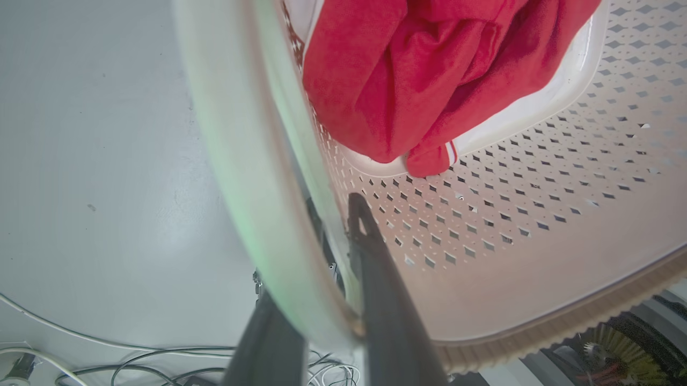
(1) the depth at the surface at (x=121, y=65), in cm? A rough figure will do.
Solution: Approximately 35 centimeters.
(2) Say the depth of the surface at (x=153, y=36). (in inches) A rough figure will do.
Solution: Depth: 14 inches.
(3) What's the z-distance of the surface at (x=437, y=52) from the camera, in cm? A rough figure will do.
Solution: I'd estimate 19 centimeters.
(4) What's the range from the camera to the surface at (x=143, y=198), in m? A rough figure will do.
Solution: It's 0.41 meters away.
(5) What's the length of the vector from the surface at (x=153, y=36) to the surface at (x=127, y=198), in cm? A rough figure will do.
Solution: It comes to 25 centimeters.
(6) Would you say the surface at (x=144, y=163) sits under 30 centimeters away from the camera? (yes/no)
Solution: No.
